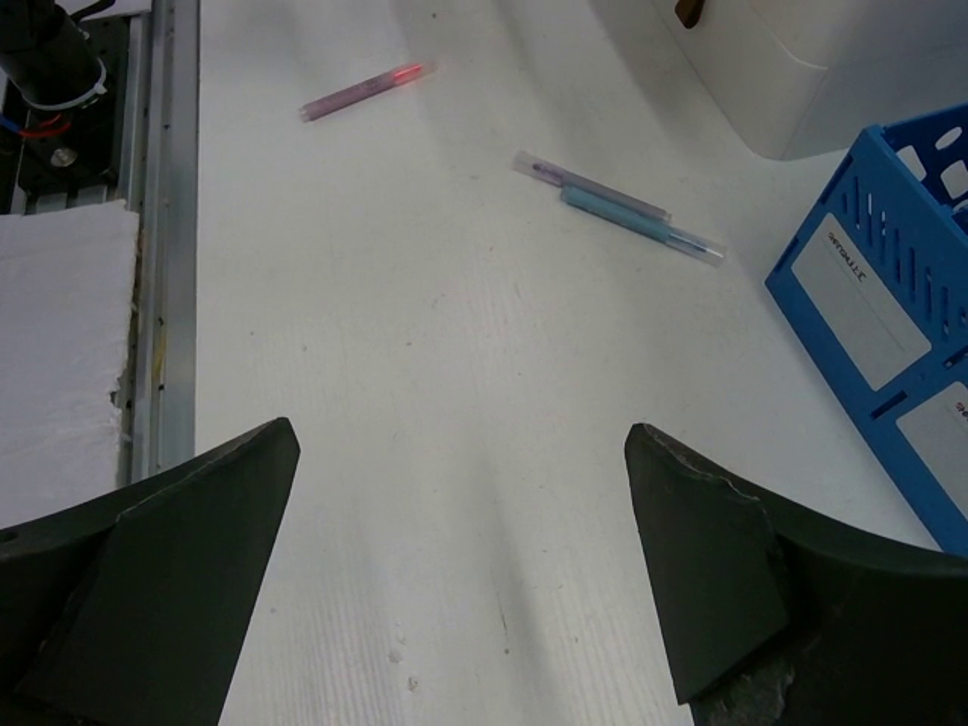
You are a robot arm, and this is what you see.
[request] With a horizontal ruler's zero at the left edge of the photo, which has the larger reading, the blue pen near [583, 200] or the pink pen near [412, 71]? Return JSON.
[reply] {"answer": "the blue pen"}
[request] Which direction, right or left as seen in the image, should the pink pen near [412, 71] be nudged to get it farther from the blue pen near [583, 200]? Return JSON.
[reply] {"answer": "left"}
